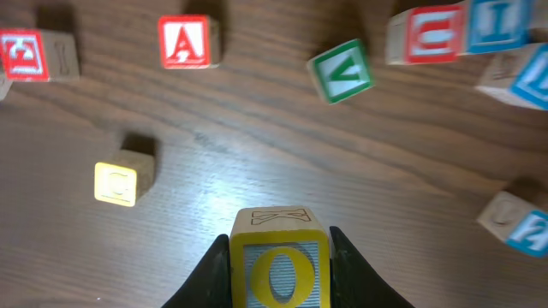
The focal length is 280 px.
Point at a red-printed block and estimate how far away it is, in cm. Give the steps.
Pixel: (437, 21)
Edges: (407, 34), (462, 34)
Apparent size = 462 - 407 = 55 px
Actual size ≈ 3.1 cm
Distance = focal length × actual size / apparent size = 280 × 3.1 / 55 = 15.8 cm
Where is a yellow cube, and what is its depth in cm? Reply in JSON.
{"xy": [124, 174], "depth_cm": 19.4}
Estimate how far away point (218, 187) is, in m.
0.23
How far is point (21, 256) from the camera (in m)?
0.26
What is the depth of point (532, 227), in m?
0.19
